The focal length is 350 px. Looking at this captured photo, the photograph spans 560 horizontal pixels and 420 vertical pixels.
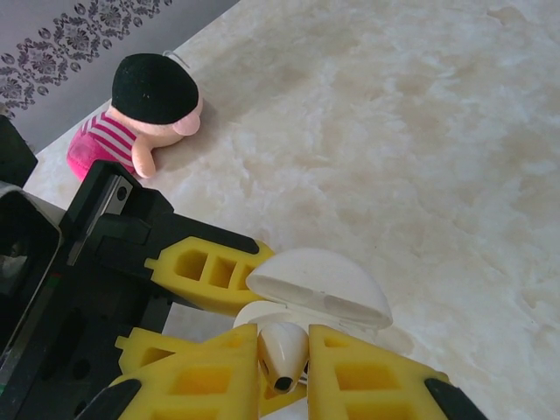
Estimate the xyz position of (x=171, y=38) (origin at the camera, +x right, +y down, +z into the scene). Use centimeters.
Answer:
(-18.7, -29.9, 58.4)

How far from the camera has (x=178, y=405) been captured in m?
0.058

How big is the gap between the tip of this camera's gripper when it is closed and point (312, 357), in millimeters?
22

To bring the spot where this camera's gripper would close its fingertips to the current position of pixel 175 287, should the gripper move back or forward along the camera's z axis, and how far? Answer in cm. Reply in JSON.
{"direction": "forward", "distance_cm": 2.4}

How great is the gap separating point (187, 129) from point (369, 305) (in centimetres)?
34.7

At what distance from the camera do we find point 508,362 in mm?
242

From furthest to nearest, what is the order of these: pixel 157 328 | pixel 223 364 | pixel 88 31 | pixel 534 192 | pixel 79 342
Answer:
pixel 88 31 → pixel 534 192 → pixel 157 328 → pixel 79 342 → pixel 223 364

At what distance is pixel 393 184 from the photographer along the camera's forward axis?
0.333 meters

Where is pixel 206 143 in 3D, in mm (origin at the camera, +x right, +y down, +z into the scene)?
(-91, -87, 426)

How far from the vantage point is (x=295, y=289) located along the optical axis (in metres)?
0.107

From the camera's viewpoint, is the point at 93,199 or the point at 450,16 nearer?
the point at 93,199

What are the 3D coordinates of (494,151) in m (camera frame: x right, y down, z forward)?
(0.202, -0.058, 0.321)

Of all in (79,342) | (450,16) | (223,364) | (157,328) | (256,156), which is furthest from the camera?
(450,16)

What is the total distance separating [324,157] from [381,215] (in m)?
0.092

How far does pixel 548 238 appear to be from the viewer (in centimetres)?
27.3

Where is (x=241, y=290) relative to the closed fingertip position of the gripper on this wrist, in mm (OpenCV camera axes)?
(-14, -8, 28)

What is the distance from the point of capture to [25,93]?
19.65 inches

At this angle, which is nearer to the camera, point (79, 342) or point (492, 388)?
point (79, 342)

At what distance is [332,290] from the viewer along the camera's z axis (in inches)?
4.05

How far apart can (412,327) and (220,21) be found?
0.531m

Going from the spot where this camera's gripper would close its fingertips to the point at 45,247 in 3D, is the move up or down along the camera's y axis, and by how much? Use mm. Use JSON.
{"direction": "up", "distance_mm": 26}

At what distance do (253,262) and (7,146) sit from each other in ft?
0.258

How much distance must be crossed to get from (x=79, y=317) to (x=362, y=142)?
315 mm

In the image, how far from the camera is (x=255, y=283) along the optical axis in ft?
0.367

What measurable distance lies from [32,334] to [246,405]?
8.5 cm

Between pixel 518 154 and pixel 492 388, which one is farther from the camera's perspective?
pixel 518 154

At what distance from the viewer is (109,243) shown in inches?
4.71
